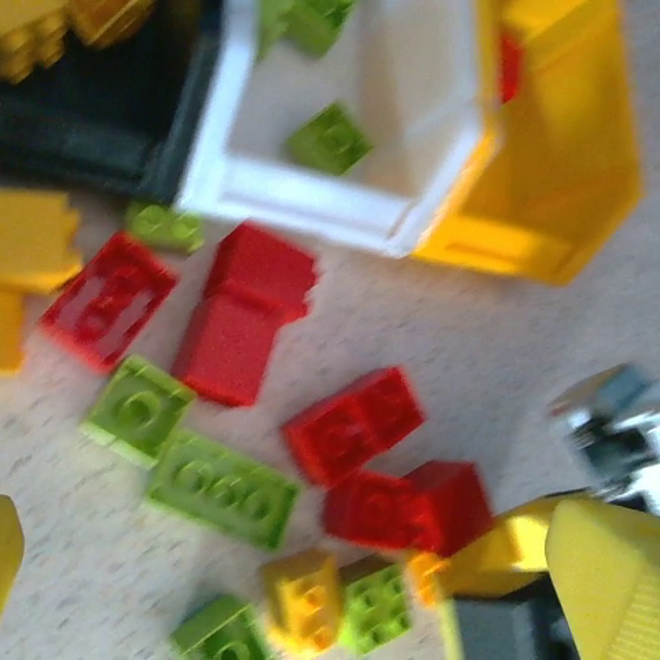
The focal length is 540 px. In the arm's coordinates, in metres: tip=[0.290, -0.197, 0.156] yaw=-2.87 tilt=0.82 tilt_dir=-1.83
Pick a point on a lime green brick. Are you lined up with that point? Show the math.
Lime green brick: at (142, 404)
Going straight down, the gripper lands at: (116, 478)
Offset right in the picture ≈ 0.004 m
Offset up in the picture ≈ 0.029 m
Picture right, in the arm's axes = (cos(yaw), sin(yaw)) = (cos(-2.87), sin(-2.87)) = (-0.963, -0.268)
Picture up, in the arm's axes = (-sin(yaw), cos(yaw)) = (0.268, -0.963)
Move = offset right × picture right + offset up × picture up = 0.004 × (-0.963, -0.268) + 0.029 × (0.268, -0.963) = (0.004, -0.029) m
Goal = tip + move = (0.290, -0.197) + (0.004, -0.029) = (0.294, -0.226) m
Distance to move = √(0.004² + (-0.029)²) = 0.029 m
Lined up (within 0.02 m)? 0.029 ≥ 0.02, so no
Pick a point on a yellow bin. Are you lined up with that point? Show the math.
Yellow bin: at (560, 184)
Going straight down, the gripper lands at: (116, 478)
Offset right in the picture ≈ 0.254 m
Offset up in the picture ≈ 0.174 m
Picture right, in the arm's axes = (cos(yaw), sin(yaw)) = (cos(-2.87), sin(-2.87)) = (-0.963, -0.268)
Picture up, in the arm's axes = (-sin(yaw), cos(yaw)) = (0.268, -0.963)
Move = offset right × picture right + offset up × picture up = 0.254 × (-0.963, -0.268) + 0.174 × (0.268, -0.963) = (-0.198, -0.236) m
Goal = tip + move = (0.290, -0.197) + (-0.198, -0.236) = (0.092, -0.433) m
Distance to move = √((-0.198)² + (-0.236)²) = 0.308 m
Lined up (within 0.02 m)? 0.308 ≥ 0.02, so no
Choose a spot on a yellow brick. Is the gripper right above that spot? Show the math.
Yellow brick: at (10, 237)
Going straight down, the gripper lands at: (116, 478)
Offset right in the picture ≈ -0.049 m
Offset up in the picture ≈ 0.084 m
Picture right, in the arm's axes = (cos(yaw), sin(yaw)) = (cos(-2.87), sin(-2.87)) = (-0.963, -0.268)
Picture up, in the arm's axes = (-sin(yaw), cos(yaw)) = (0.268, -0.963)
Move = offset right × picture right + offset up × picture up = -0.049 × (-0.963, -0.268) + 0.084 × (0.268, -0.963) = (0.070, -0.068) m
Goal = tip + move = (0.290, -0.197) + (0.070, -0.068) = (0.360, -0.265) m
Distance to move = √(0.070² + (-0.068)²) = 0.098 m
Lined up (within 0.02 m)? 0.098 ≥ 0.02, so no
